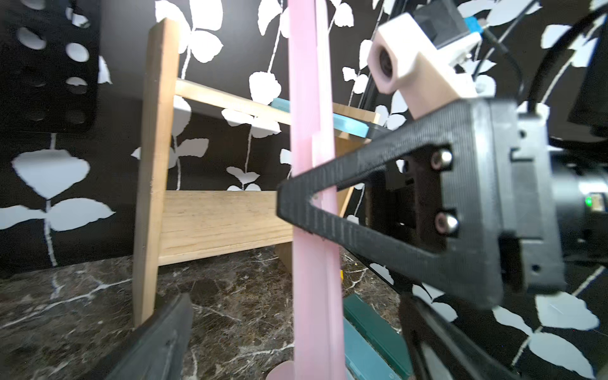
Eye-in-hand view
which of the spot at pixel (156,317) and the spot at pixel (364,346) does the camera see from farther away The spot at pixel (364,346)
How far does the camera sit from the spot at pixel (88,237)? ~50.3 centimeters
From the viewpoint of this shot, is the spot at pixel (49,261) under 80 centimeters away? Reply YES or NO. YES
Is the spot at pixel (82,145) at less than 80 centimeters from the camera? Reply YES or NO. YES
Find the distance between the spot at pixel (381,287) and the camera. ~72.3 centimeters
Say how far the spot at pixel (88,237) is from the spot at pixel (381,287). ~83.6 centimeters
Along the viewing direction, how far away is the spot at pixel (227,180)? ~67.6 centimeters
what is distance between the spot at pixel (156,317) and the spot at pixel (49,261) ~65.4 centimeters
